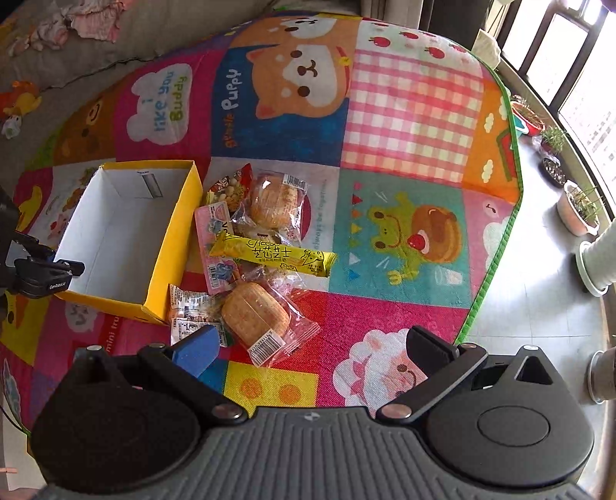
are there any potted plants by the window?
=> yes, there are a few potted plants along the window side.
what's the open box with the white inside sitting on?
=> the colorful cartoon mat
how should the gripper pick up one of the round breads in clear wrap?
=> grip it gently so the bread doesn't get squashed
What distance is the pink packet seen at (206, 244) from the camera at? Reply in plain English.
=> Around 12.8 inches.
